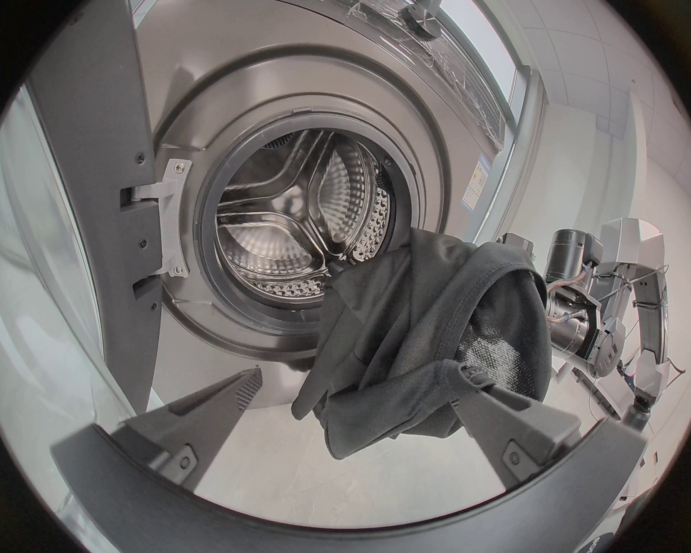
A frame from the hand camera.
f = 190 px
Q1. Of the two, the spot at (x=225, y=352) and the spot at (x=356, y=108), which is closest to the camera?
A1. the spot at (x=356, y=108)

Q2. Which is closer: the spot at (x=416, y=182), the spot at (x=216, y=271)?
A2. the spot at (x=216, y=271)

Q3. From where this photo was taken, how far away is the spot at (x=299, y=162)?
A3. 407 mm

Q4. If I'm looking through this camera, how far away is the spot at (x=202, y=261)?
A4. 181 mm

Q5. Between the spot at (x=202, y=261) and the spot at (x=299, y=162), what's the distance?
A5. 350 mm

Q6. camera to the spot at (x=343, y=161) distance pls
A6. 480 mm

Q7. Find the real distance, not the image one, between the spot at (x=225, y=352) and the spot at (x=416, y=182).
A7. 388 mm

